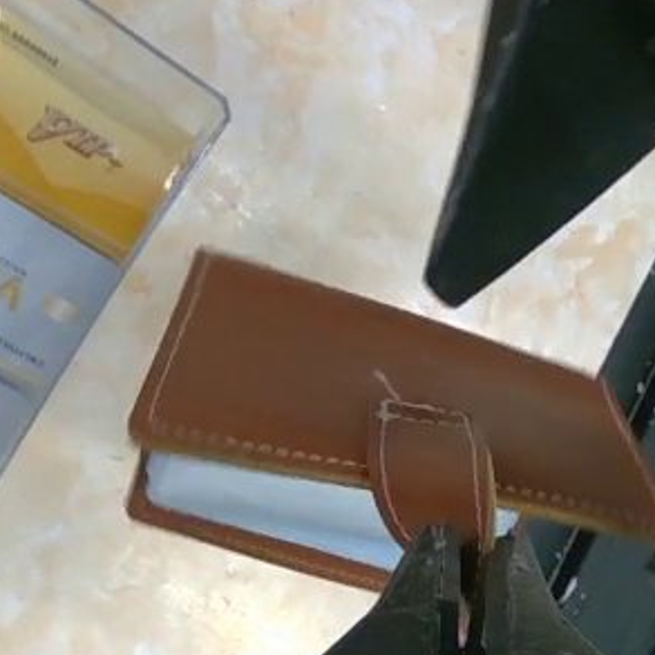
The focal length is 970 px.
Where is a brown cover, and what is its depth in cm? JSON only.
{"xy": [287, 356], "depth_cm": 19.2}
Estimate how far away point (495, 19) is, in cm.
18.0
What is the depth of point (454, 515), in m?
0.154
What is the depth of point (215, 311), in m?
0.198
